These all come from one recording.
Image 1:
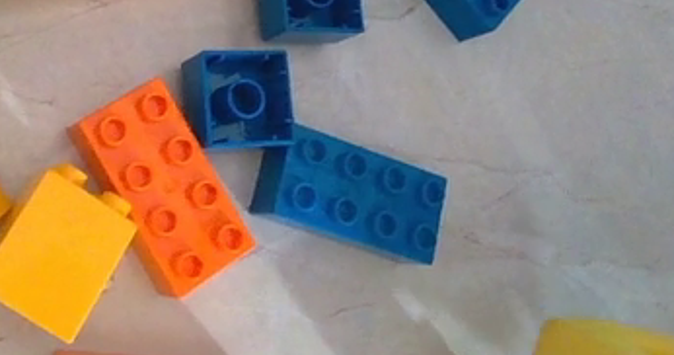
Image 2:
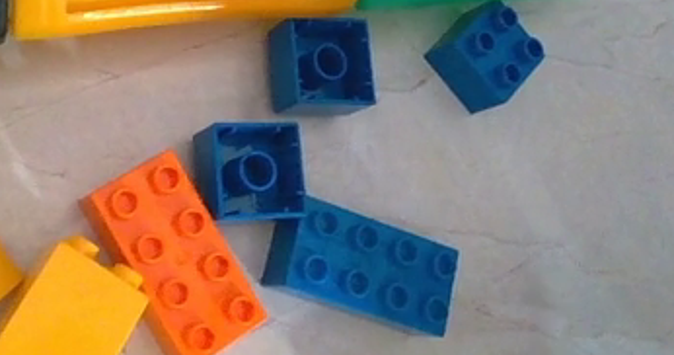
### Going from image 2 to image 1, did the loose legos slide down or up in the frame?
Up.

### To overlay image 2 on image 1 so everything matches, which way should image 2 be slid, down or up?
Up.

